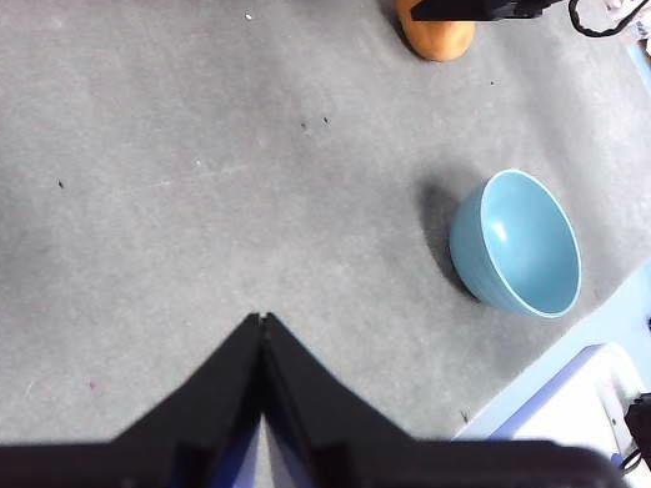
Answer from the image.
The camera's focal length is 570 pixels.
how far is the bowl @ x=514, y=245 off the gripper centerline, left or right (cm)? Use signs: + is right. 22.4
Tool tip moves 19 cm along its heading. Still short of the bowl afterwards? Write 1 for yes and 0 for no. 1
